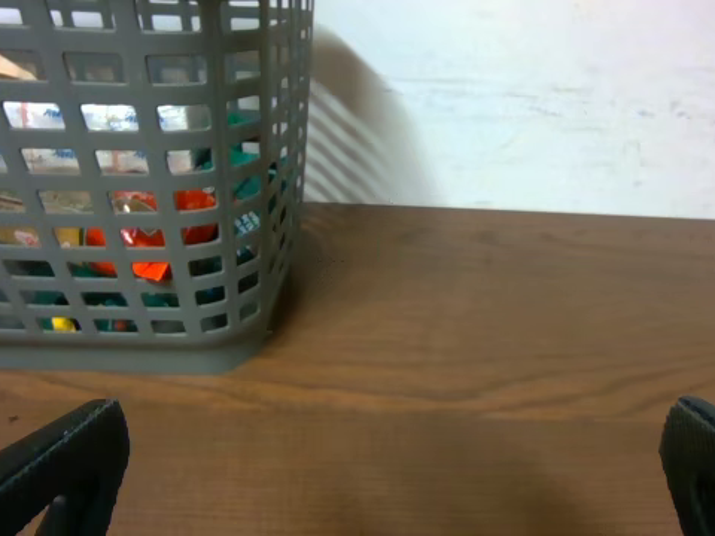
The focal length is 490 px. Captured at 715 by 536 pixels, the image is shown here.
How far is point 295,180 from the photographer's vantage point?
0.419 m

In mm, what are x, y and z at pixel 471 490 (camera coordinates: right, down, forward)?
(66, 129, 274)

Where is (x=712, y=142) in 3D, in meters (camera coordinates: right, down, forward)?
(0.429, -0.152, 0.542)

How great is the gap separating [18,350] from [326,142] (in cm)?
37.9

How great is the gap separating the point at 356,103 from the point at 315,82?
0.173 feet

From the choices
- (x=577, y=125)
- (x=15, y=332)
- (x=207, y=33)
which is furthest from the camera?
(x=577, y=125)

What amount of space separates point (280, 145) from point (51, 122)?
0.417ft

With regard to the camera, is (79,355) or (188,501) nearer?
(188,501)

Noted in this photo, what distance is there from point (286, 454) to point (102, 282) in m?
0.151

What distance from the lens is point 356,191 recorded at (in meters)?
0.627

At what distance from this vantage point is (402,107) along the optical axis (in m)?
0.565

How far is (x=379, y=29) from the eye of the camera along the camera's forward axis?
524 mm

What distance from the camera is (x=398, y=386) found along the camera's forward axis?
348 mm

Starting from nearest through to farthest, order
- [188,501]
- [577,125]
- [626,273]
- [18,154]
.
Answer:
[18,154] < [188,501] < [626,273] < [577,125]

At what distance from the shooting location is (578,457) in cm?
29.0

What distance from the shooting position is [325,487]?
280 mm

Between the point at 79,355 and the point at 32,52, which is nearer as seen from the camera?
the point at 32,52

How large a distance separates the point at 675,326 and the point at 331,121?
1.398ft

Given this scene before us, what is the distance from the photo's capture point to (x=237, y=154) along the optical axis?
0.278 metres

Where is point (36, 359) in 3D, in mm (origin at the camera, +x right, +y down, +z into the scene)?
(-223, 64, 356)

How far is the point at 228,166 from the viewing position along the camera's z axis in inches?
10.47

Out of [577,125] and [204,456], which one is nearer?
[204,456]

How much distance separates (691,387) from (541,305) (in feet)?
0.442
